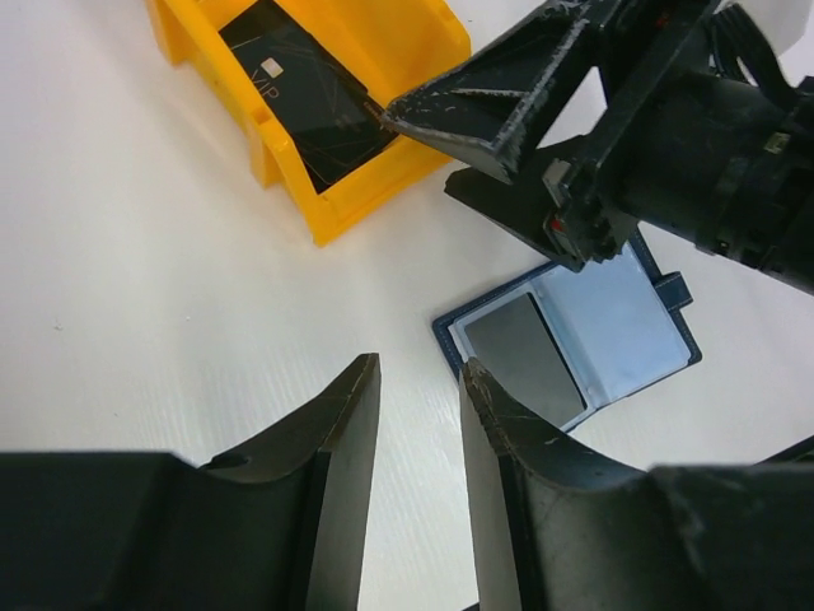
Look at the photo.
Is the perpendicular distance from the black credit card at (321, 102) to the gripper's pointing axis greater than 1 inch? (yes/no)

Yes.

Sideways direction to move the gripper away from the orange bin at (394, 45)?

Right.

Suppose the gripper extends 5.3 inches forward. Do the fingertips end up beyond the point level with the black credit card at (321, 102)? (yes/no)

No.

